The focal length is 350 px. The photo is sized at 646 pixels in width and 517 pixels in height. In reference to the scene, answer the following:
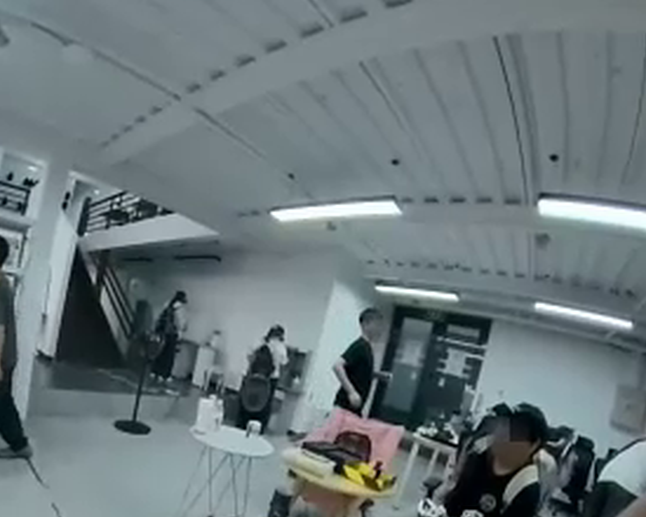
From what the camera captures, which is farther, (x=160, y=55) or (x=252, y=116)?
(x=252, y=116)

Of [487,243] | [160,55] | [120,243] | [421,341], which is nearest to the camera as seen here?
[160,55]

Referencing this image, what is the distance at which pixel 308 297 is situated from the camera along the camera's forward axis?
4939 mm

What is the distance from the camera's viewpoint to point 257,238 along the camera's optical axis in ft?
15.962

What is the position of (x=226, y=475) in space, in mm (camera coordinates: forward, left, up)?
(2551, 722, -1812)

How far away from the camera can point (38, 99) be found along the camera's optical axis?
239.9cm

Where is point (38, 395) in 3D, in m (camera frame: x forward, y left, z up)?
(2.460, 2.653, -1.171)

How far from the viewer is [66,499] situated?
1.383 meters

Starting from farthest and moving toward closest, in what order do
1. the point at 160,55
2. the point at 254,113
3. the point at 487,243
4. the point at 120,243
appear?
the point at 120,243
the point at 487,243
the point at 254,113
the point at 160,55

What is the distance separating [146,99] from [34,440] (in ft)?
9.493

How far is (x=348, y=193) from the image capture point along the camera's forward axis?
12.399 ft

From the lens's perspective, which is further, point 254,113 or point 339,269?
point 339,269

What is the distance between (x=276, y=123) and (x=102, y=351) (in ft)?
14.114

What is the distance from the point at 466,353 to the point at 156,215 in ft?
16.108

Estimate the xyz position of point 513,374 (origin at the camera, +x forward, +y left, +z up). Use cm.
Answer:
(517.9, -286.4, -148.4)

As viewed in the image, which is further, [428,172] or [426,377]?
[426,377]

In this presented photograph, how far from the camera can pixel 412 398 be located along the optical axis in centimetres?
521.0

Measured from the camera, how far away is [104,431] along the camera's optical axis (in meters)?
2.640

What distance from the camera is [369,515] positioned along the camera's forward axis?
2578mm

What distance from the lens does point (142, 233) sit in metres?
4.843

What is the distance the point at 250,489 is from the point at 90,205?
5.391 m

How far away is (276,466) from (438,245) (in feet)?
10.294

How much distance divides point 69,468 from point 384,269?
4.826m
